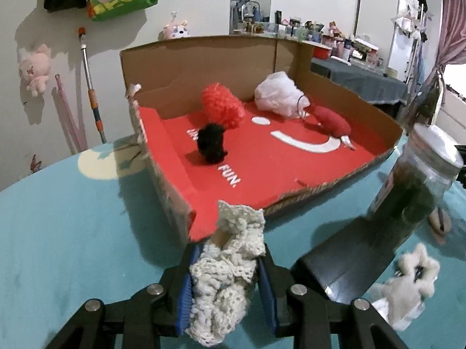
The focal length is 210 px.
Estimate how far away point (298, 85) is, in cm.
40.9
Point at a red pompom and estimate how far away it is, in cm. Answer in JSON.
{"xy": [224, 110], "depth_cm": 29.1}
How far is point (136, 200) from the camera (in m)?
0.218
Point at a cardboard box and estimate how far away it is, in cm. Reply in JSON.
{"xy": [172, 71], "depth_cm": 28.7}
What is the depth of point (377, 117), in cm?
27.7
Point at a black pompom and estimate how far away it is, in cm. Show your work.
Location: (211, 135)
Edge pixels: (209, 123), (214, 163)
Apparent size = sqrt((214 - 209)^2 + (163 - 123)^2) = 40 px
Physical size ≈ 4.8 cm
Distance = focal length * physical size / apparent size = 210 * 4.8 / 40 = 25.2 cm
